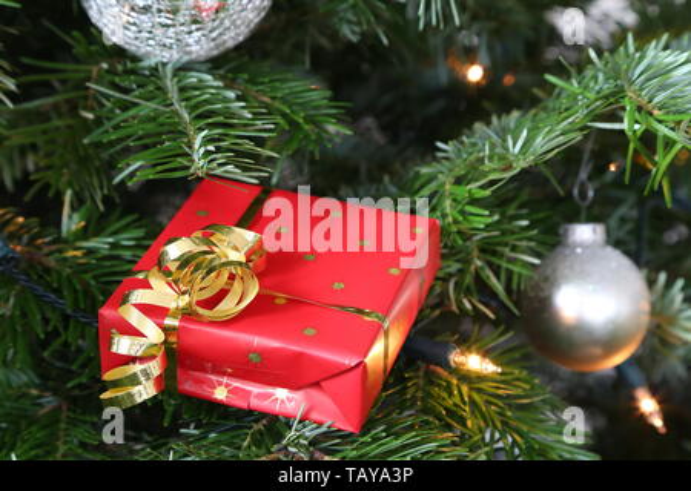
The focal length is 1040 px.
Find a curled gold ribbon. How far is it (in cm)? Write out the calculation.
Position in the image: (186, 295)
Edges: (103, 375), (263, 258)
Span in the image = sqrt((263 - 103)^2 + (375 - 258)^2) = 198 px
Physical span: about 7.3 cm
Distance from the camera = focal length * physical span / span in the image = 1040 * 7.3 / 198 = 38.3 cm
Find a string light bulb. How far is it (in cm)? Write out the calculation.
Position in the image: (473, 362)
Edges: (450, 355), (501, 370)
Span in the image = sqrt((501 - 450)^2 + (370 - 355)^2) = 53 px
Physical span: about 2.1 cm
Distance from the camera = focal length * physical span / span in the image = 1040 * 2.1 / 53 = 41.2 cm
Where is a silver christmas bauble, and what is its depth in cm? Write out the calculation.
Position in the image: (585, 303)
Edges: (585, 224), (587, 370)
Span in the image = sqrt((587 - 585)^2 + (370 - 224)^2) = 146 px
Physical span: about 6.4 cm
Distance from the camera = focal length * physical span / span in the image = 1040 * 6.4 / 146 = 45.6 cm
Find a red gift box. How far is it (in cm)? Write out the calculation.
Position in the image: (298, 322)
Edges: (102, 356), (436, 267)
Span in the image = sqrt((436 - 102)^2 + (356 - 267)^2) = 346 px
Physical span: about 13.0 cm
Distance from the camera = focal length * physical span / span in the image = 1040 * 13.0 / 346 = 39.1 cm
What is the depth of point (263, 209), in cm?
42.8
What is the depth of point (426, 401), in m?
0.41
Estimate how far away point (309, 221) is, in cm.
42.5
